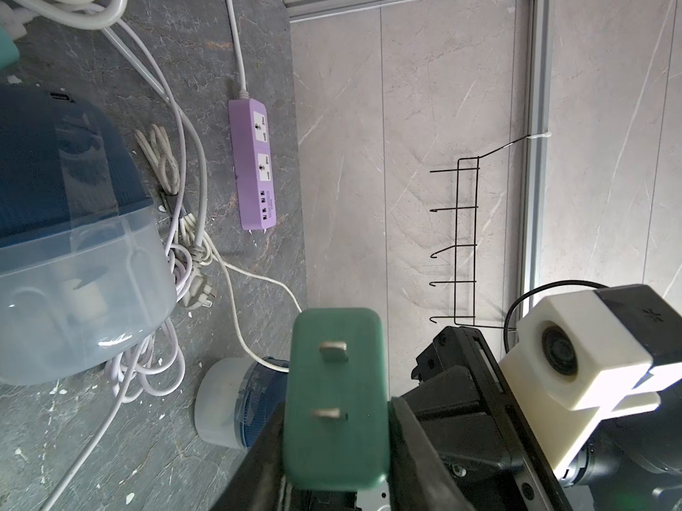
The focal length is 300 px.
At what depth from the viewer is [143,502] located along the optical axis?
0.843 feet

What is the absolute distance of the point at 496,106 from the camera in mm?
594

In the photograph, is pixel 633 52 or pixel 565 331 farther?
pixel 633 52

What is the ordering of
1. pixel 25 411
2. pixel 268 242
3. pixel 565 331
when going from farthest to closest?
pixel 268 242 → pixel 25 411 → pixel 565 331

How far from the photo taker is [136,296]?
0.149 metres

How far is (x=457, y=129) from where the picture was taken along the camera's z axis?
2.025ft

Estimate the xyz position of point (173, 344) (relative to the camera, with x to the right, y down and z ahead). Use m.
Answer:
(-0.137, 0.068, 0.247)

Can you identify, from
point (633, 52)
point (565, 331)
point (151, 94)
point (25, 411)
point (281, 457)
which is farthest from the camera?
point (633, 52)

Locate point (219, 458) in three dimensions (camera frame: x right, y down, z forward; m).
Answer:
(-0.145, 0.227, 0.363)

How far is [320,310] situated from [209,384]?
0.963 ft

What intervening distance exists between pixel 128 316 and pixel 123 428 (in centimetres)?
15.3

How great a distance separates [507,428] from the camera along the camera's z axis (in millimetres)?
139

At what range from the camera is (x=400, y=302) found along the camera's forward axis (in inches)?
28.13

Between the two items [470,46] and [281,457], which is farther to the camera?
[470,46]

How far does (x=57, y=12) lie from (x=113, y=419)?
0.824 feet

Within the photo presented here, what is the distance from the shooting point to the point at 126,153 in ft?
0.504

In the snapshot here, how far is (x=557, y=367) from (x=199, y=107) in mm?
370

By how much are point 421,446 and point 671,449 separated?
0.581ft

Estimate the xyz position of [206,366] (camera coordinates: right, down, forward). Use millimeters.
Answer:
(-151, 117, 340)

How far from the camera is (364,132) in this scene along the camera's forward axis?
2.150 feet

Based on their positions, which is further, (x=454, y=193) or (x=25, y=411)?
(x=454, y=193)

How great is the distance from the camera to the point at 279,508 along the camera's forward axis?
0.239 ft

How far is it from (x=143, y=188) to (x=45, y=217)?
5.0 cm
